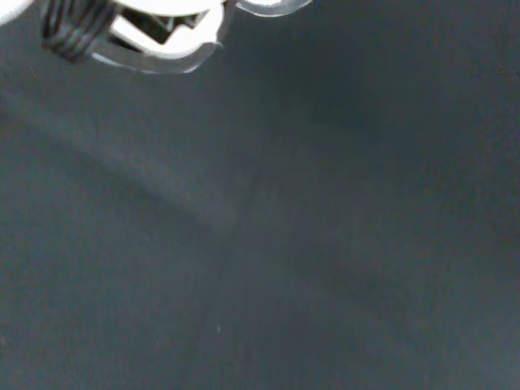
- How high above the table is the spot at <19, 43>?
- 0.000 meters
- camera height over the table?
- 0.322 meters
